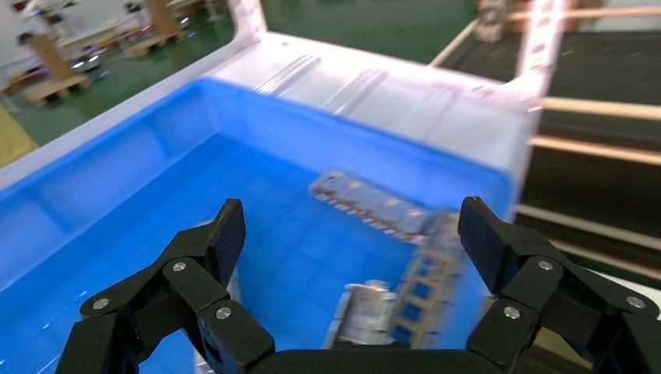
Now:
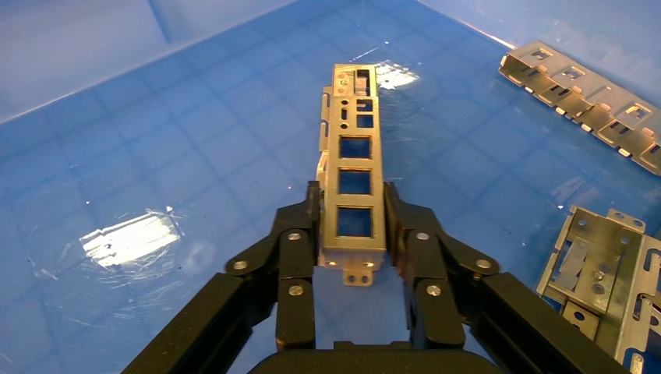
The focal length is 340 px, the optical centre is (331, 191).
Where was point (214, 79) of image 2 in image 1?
[111, 250]
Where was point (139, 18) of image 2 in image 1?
[39, 223]
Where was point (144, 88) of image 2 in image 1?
[52, 273]
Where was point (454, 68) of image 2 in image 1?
[285, 197]
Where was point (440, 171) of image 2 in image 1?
[281, 278]
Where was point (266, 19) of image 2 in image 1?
[146, 188]
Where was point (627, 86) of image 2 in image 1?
[387, 186]
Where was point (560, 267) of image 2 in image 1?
[351, 324]
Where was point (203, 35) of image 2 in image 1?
[96, 215]
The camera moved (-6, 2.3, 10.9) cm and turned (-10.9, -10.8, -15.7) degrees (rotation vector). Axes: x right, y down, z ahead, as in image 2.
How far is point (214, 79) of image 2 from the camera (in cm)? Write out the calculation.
Same point in image 1: (111, 250)
Lens distortion: small
Corrected for the turn = (111, 250) rotated by (10.9, 10.8, 15.7) degrees = (194, 135)
Disparity in y = 135 - 79 = 56 px
Pixels from centre = 135 - 191 = -56 px
Depth = (focal length * move down - pixels from centre * move ahead) / disparity = (340 * 2.3 - (-56) * 10.9) / 56 = (782 - (-610.4)) / 56 = 1392.4 / 56 = 24.9 cm
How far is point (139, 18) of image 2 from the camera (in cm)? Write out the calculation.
Same point in image 1: (39, 223)
Lens distortion: small
Corrected for the turn = (39, 223) rotated by (10.9, 10.8, 15.7) degrees = (141, 95)
Disparity in y = 95 - 18 = 77 px
Pixels from centre = 95 - 191 = -96 px
Depth = (focal length * move down - pixels from centre * move ahead) / disparity = (340 * 2.3 - (-96) * 10.9) / 77 = (782 - (-1046.4)) / 77 = 1828.4 / 77 = 23.7 cm
